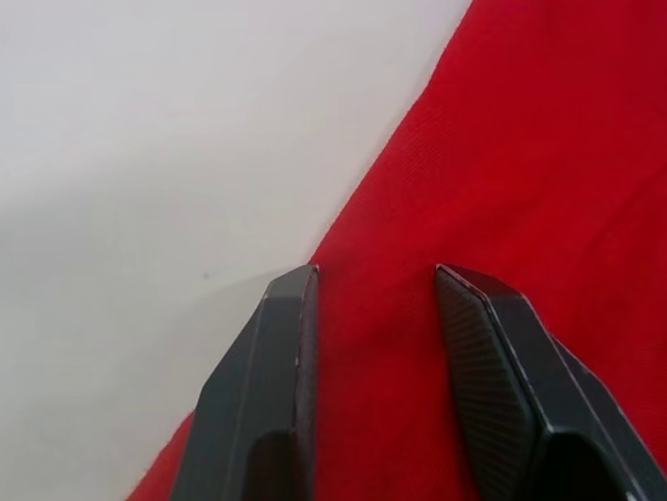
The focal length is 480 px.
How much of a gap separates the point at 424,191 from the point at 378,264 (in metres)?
0.02

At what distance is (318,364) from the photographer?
88 millimetres

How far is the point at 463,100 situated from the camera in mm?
116

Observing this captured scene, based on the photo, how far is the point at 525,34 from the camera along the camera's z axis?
0.12 m

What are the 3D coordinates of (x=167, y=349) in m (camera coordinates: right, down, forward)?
(-0.034, 0.020, 0.096)

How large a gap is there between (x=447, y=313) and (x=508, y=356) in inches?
0.99

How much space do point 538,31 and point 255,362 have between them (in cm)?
11.6

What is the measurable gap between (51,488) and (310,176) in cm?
8.1

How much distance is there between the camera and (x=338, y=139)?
12.2cm

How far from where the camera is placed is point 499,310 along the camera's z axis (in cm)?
7.1

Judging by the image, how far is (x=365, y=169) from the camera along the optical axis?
11.6 centimetres

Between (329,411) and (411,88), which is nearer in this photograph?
(329,411)

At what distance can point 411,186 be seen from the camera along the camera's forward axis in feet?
0.34

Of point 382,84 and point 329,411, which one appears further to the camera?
point 382,84

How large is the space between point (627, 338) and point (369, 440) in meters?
0.06

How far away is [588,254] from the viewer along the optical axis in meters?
0.10

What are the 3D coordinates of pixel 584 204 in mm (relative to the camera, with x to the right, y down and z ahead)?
(57, -10, 109)

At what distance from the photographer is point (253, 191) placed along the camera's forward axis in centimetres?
11.4

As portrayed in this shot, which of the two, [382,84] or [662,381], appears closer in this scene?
[662,381]

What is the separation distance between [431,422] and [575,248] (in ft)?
0.17

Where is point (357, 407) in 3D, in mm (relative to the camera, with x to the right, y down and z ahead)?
(4, 29, 87)
